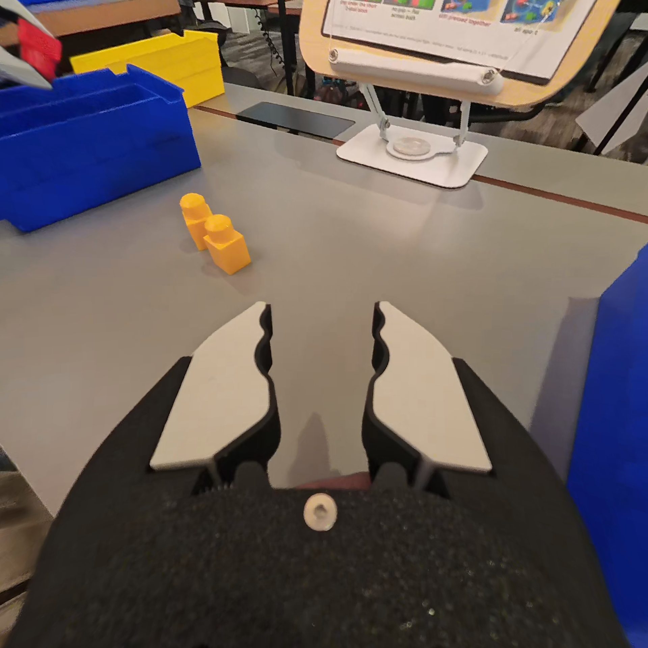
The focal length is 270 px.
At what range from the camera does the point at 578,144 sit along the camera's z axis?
180.0 centimetres

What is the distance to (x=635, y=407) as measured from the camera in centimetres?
15.4

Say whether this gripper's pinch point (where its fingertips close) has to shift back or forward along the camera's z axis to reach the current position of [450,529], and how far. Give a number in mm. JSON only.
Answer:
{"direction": "back", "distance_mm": 96}

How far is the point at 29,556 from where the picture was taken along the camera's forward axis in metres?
0.21

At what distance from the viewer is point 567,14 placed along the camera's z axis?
25.8cm

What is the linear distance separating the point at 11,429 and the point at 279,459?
0.22m

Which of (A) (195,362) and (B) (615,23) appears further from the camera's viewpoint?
(B) (615,23)

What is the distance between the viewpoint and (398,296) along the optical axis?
0.29 meters

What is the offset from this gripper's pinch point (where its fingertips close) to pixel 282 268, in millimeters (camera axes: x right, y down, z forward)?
(-48, -55, 172)

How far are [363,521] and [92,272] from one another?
0.40 meters

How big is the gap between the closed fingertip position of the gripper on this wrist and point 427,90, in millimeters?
350

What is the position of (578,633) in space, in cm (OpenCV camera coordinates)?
(3.5, 4.2, 3.7)

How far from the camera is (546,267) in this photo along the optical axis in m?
0.31

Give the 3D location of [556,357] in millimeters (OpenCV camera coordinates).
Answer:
(206, 30, 241)

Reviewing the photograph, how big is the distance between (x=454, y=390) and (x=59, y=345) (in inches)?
13.55

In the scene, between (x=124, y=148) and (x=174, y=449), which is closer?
(x=174, y=449)

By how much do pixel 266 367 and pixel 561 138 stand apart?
309.6 centimetres

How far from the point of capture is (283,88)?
8.556 feet

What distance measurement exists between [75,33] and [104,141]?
1.543ft

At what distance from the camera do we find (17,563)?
20.8cm

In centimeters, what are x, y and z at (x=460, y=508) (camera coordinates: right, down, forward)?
(2.5, 3.4, 5.0)

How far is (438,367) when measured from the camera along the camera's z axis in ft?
0.29

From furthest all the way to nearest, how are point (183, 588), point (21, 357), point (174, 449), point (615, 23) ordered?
point (615, 23) > point (21, 357) > point (174, 449) > point (183, 588)

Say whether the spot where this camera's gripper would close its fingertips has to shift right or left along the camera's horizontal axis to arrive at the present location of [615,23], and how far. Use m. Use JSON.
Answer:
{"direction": "right", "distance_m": 2.591}

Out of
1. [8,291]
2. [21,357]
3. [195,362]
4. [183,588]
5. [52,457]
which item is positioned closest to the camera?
[183,588]

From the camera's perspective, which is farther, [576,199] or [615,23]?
[615,23]

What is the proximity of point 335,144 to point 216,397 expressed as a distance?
22.26 inches
